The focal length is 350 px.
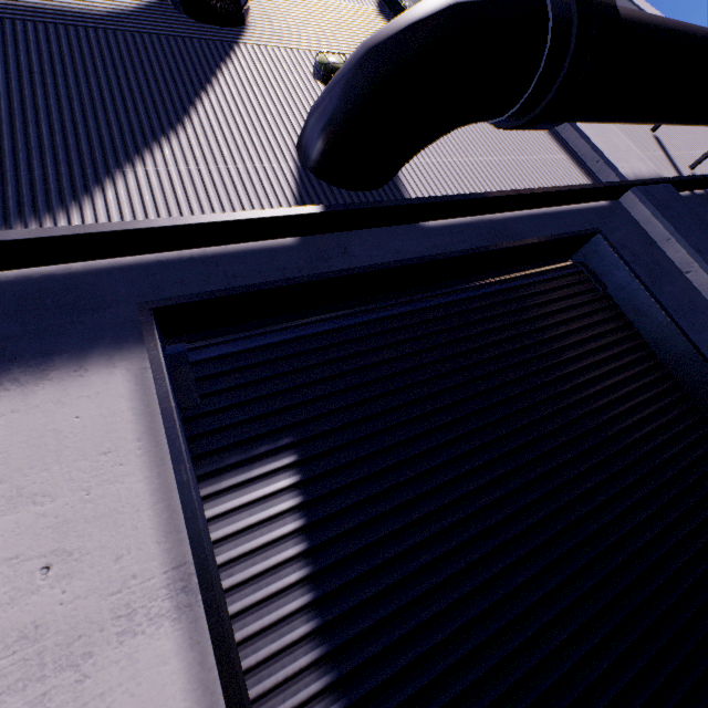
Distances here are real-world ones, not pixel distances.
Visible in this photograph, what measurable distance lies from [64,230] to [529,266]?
4.54 metres

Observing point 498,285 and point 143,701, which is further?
point 498,285

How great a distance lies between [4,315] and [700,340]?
20.6 feet

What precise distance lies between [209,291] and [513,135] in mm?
4885

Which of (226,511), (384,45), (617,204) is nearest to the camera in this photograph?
(226,511)

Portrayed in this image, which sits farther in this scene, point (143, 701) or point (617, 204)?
point (617, 204)

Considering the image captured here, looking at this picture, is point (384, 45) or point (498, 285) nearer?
point (384, 45)

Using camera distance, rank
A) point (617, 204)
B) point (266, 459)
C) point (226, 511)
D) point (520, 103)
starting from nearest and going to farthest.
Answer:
point (226, 511) → point (266, 459) → point (520, 103) → point (617, 204)

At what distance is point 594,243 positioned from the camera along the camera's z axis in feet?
14.4

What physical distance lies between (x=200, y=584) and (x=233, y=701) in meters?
0.52

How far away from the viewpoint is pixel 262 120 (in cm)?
369

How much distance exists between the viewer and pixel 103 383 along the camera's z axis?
7.04ft

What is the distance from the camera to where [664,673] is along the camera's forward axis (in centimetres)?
252

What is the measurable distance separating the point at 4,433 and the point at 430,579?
2682 mm

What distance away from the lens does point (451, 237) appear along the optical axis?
11.9 feet

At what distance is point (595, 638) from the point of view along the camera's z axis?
2498 mm

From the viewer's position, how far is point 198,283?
2621 mm

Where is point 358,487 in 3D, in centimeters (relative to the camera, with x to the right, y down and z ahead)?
(4, 96, 254)

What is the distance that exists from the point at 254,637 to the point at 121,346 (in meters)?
1.92

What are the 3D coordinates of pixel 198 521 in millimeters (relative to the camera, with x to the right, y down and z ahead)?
(-840, 906, 1914)

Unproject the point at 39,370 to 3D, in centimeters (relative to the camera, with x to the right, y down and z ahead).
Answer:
(-185, 9, 209)

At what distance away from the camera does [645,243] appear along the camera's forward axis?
460 cm

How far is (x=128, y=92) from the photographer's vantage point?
11.0 ft
